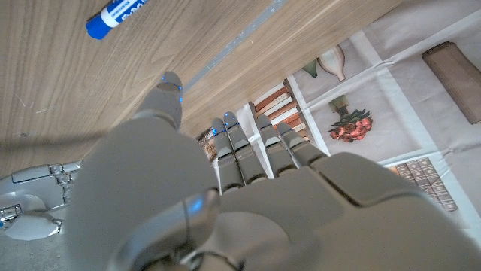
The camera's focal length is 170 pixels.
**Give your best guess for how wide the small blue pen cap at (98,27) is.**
2.4 cm.

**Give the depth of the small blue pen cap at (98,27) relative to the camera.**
19.5 cm.

